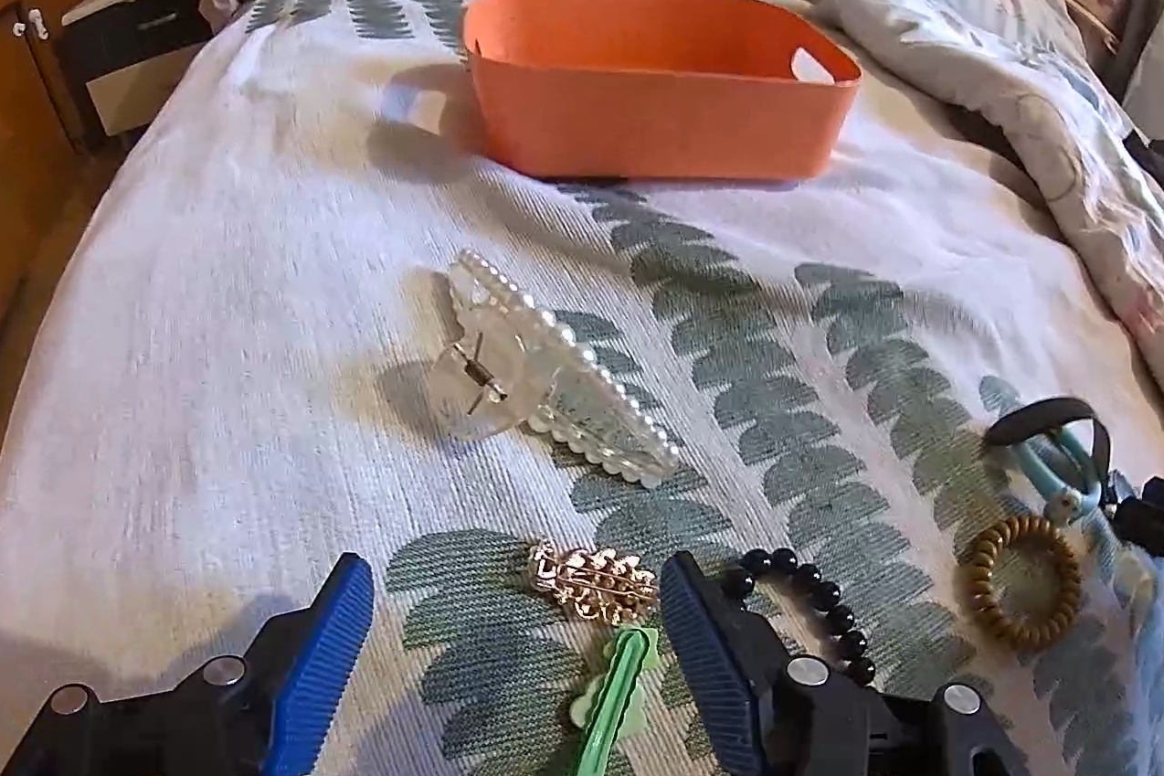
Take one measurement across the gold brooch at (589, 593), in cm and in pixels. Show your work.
True size ≈ 2.1 cm
Edges: (587, 620), (594, 548)
Apparent size = √((594 − 587)² + (620 − 548)²) = 72 px
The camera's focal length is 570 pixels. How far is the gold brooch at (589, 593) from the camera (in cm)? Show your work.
Distance from the camera = focal length × true size / apparent size = 570 × 2.1 / 72 = 16.6 cm
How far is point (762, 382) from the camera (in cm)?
20.0
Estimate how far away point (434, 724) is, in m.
0.133
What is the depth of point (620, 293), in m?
0.218
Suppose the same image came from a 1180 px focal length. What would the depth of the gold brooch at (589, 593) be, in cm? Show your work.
Distance from the camera = focal length × true size / apparent size = 1180 × 2.1 / 72 = 34.4 cm
